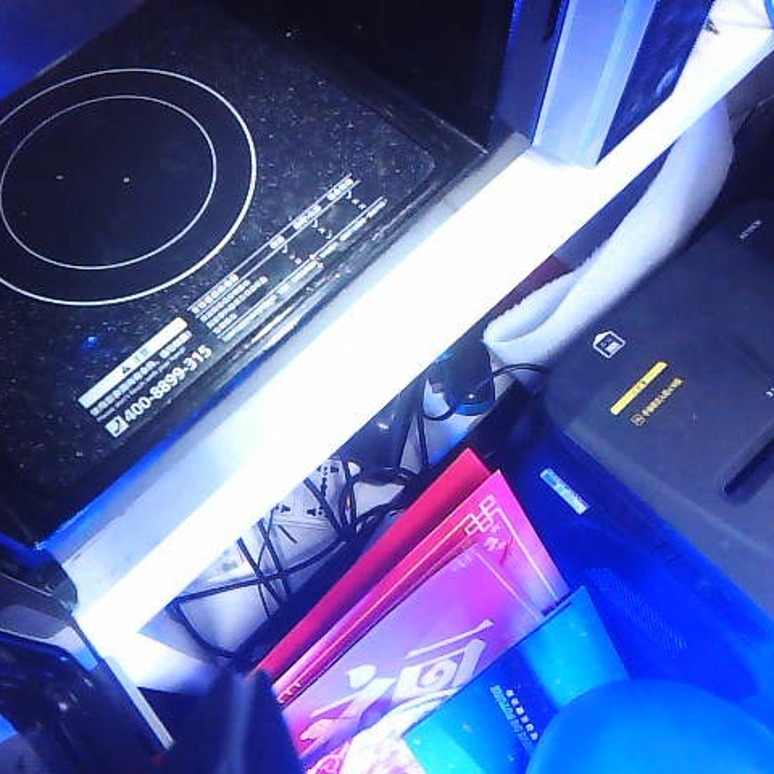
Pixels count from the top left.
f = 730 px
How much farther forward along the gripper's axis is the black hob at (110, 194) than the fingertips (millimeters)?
~327 millimeters.

